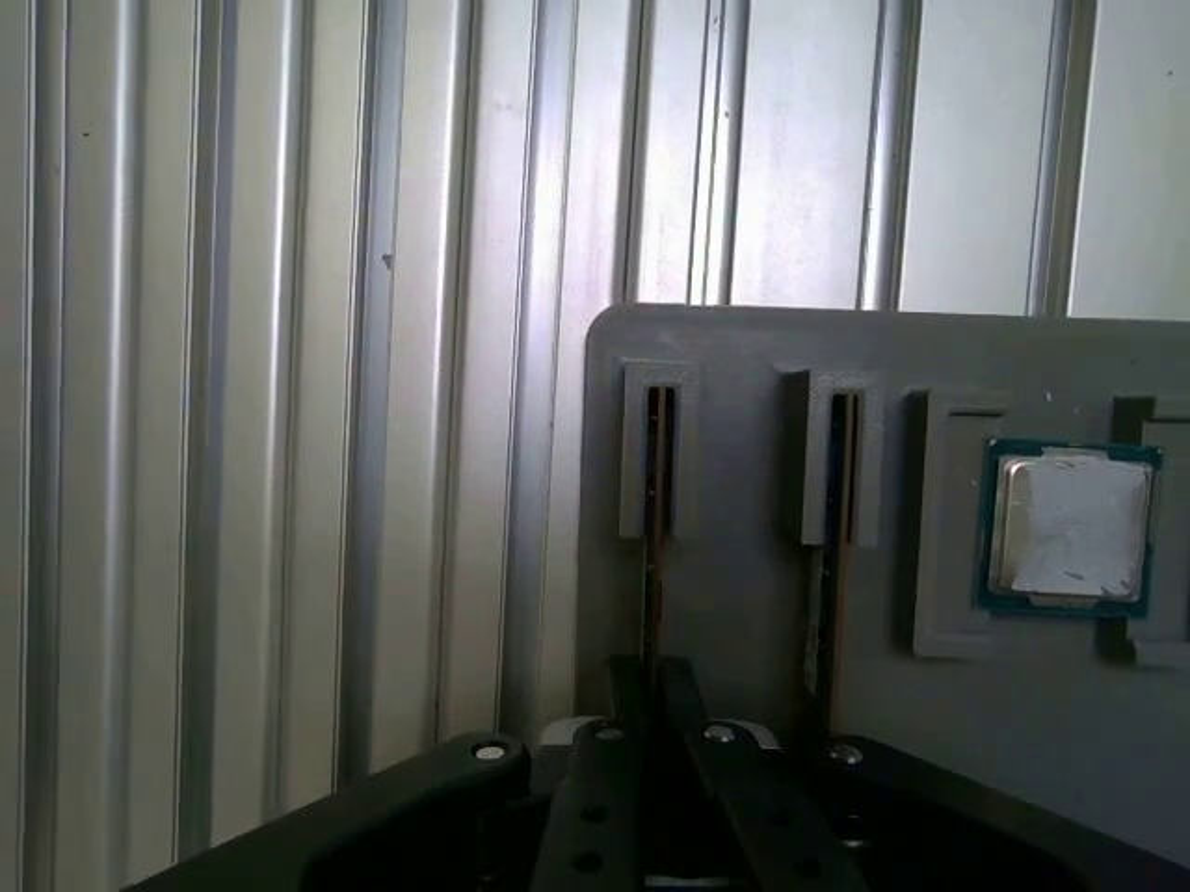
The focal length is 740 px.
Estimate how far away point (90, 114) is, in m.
0.17
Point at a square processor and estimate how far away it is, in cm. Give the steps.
Position in the image: (1068, 506)
Opposite edges: (1063, 614), (1073, 444)
Apparent size = √((1073 − 1063)² + (614 − 444)²) = 170 px
Actual size ≈ 3.7 cm
Depth = focal length × actual size / apparent size = 740 × 3.7 / 170 = 16.1 cm
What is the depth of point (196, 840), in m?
0.18
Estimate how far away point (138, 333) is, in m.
0.17
